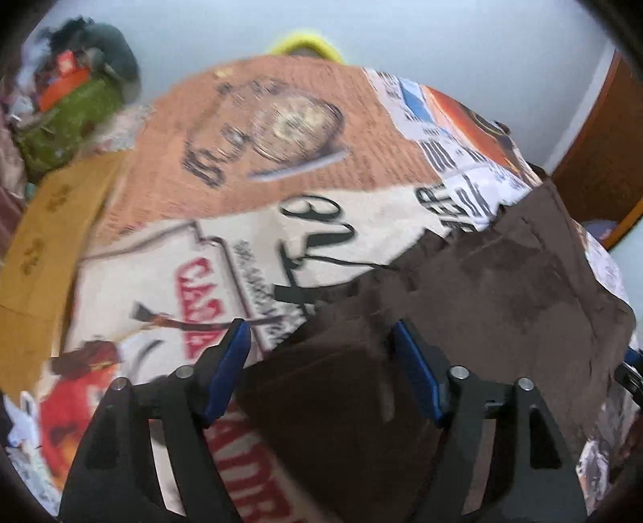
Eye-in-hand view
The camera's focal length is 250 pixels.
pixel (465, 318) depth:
13.0 centimetres
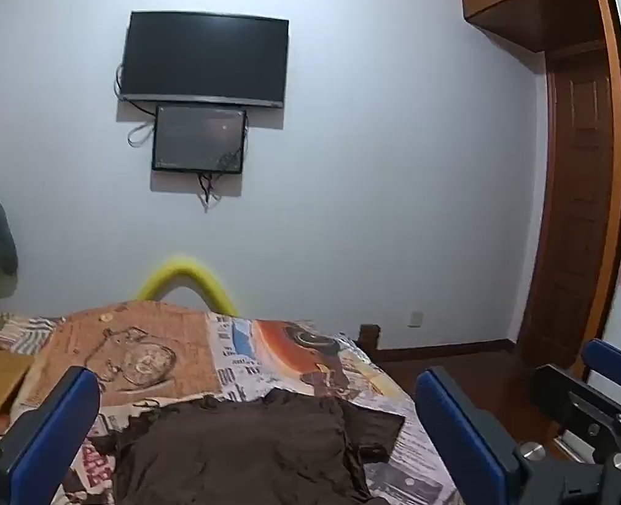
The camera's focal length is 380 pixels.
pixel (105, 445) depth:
45.3 centimetres
